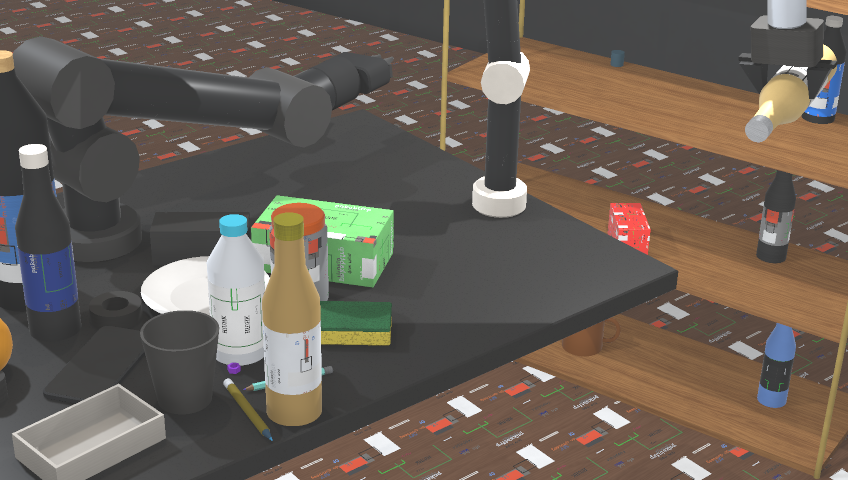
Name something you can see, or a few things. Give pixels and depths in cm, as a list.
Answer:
- pen (247, 408): 142.5 cm
- tray (89, 436): 138.6 cm

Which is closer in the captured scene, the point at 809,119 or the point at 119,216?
the point at 119,216

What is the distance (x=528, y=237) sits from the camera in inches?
71.24

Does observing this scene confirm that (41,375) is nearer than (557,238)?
Yes

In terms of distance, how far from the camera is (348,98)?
1973mm

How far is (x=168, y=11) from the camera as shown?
5058mm

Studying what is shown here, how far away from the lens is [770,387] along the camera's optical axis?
275.8cm

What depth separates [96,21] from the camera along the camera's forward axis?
493.7 centimetres

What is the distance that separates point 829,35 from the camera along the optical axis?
8.178 feet

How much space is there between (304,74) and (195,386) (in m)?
0.653

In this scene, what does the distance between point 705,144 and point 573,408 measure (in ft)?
2.141

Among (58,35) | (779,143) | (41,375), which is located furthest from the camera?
(58,35)

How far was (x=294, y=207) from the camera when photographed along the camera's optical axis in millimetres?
1606

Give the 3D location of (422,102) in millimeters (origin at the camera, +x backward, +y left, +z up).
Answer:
(-4289, 5, 443)

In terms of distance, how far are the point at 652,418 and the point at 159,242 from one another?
54.37 inches

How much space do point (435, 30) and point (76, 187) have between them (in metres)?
3.234

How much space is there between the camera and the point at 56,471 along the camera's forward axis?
4.251ft

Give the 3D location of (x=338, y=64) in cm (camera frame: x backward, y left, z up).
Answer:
(-196.2, 12.6, 25.8)
